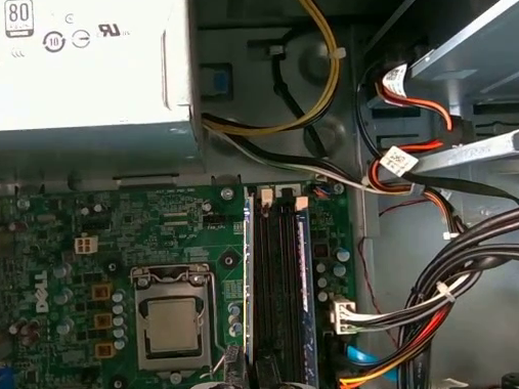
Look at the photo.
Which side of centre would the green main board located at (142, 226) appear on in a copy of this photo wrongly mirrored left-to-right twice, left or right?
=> Left
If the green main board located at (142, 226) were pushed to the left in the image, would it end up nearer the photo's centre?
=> No
